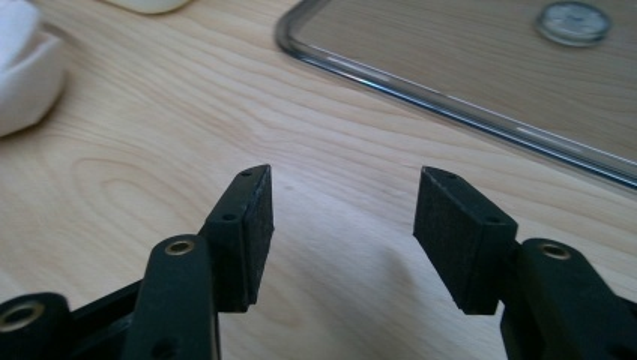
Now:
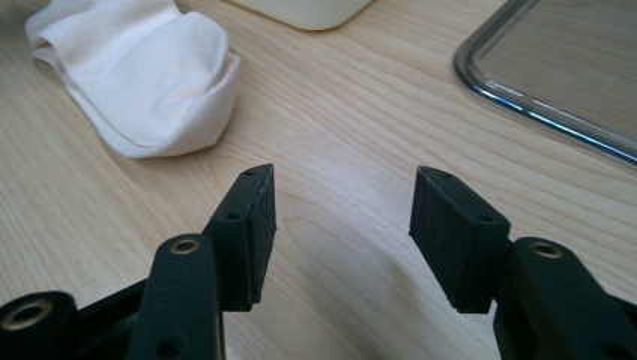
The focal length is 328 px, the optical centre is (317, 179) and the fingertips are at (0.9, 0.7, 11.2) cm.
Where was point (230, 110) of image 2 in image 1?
[55, 90]
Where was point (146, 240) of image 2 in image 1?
out of view
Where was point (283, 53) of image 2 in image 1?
[123, 37]
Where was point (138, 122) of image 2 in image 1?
out of view
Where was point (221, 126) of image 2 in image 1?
[40, 106]
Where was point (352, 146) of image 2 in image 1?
[175, 112]
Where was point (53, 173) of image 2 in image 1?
out of view
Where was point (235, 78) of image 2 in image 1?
[50, 58]
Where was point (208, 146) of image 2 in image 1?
[27, 126]
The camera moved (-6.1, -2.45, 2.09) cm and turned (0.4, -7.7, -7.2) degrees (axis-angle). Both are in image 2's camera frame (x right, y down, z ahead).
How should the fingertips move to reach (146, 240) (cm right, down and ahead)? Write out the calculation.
Same point in image 1: out of view, so can't triangulate
Depth ≈ 13.4 cm
Right of the camera = (x − centre x) × depth / focal length = (146 − 317) × 13.4 / 328 = -7.0 cm
Down from the camera = (y − centre y) × depth / focal length = (240 − 179) × 13.4 / 328 = 2.5 cm
Offset = (right, down, depth) − fingertips = (-7.0, 2.5, 13.4) − (0.9, 0.7, 11.2) = (-7.9, 1.8, 2.2) cm
Is that point where the fingertips would close? no
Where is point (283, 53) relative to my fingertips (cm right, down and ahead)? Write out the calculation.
Same point in image 1: (123, 37)
Lens distortion: small
With the camera's turn undone = (123, 37) rotated by (-0.4, 7.7, 7.2) degrees = (196, 29)
Disparity in x = 196 − 283 = -87 px
Pixels from centre = 196 − 317 = -121 px
Depth = (focal length × move right − pixels from centre × move ahead) / disparity = (328 × (-6.1) − (-121) × 2.09) / (-87) = (-2000.8 − (-252.89)) / (-87) = -1747.91 / (-87) = 20.1 cm
Right of the camera = (x − centre x) × depth / focal length = (283 − 317) × 20.1 / 328 = -2.1 cm
Down from the camera = (y − centre y) × depth / focal length = (53 − 179) × 20.1 / 328 = -7.7 cm
Offset = (right, down, depth) − fingertips = (-2.1, -7.7, 20.1) − (0.9, 0.7, 11.2) = (-3.0, -8.4, 8.9) cm
Is that point where the fingertips would close? no
